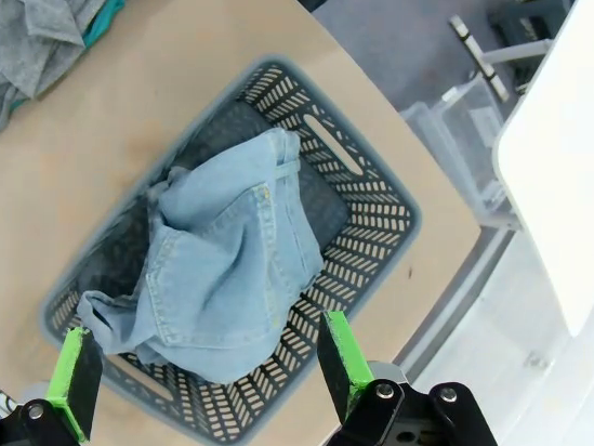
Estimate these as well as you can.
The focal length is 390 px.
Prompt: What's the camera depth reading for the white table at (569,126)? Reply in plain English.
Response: From the viewpoint of this photo, the white table at (569,126) is 674 mm away.

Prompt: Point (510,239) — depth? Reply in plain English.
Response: From where the picture was taken, point (510,239) is about 1720 mm away.

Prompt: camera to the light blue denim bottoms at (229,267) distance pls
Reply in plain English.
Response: The estimated depth of the light blue denim bottoms at (229,267) from the camera is 307 mm.

